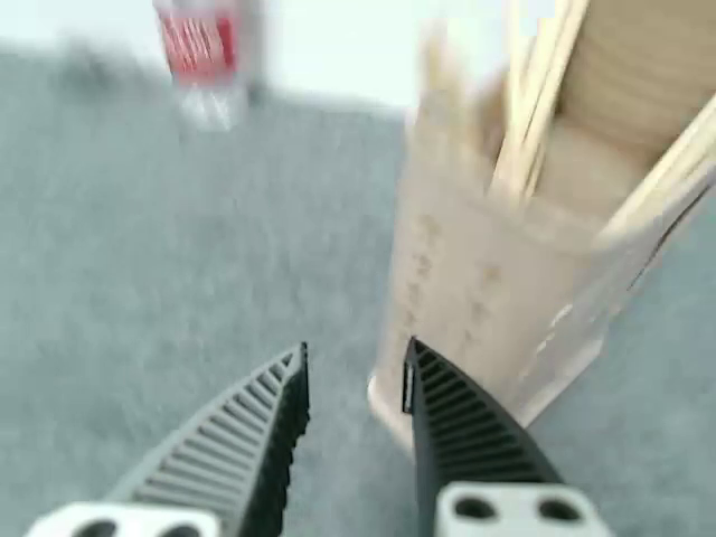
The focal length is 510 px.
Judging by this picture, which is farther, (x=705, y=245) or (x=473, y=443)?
(x=705, y=245)

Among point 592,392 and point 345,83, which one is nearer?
point 592,392

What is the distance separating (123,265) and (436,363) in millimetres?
257

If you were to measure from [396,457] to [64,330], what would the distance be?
0.638 feet

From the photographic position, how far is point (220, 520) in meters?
0.075

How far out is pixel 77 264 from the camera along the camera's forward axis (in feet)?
1.032

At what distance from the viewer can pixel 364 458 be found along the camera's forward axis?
0.258 meters

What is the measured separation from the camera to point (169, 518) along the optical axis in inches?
2.81

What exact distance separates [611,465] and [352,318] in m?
0.156

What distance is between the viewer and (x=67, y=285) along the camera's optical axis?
0.304 metres

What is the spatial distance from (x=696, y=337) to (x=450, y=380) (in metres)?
0.290

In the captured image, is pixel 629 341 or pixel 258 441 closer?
pixel 258 441

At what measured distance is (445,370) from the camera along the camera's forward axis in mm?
116

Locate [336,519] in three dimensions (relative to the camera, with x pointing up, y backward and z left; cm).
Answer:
(-12.0, -23.8, 0.4)

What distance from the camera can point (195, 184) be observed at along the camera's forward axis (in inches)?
14.70

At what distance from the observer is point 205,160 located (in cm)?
39.1

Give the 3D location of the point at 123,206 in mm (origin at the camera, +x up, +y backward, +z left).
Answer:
(39, -351, 153)

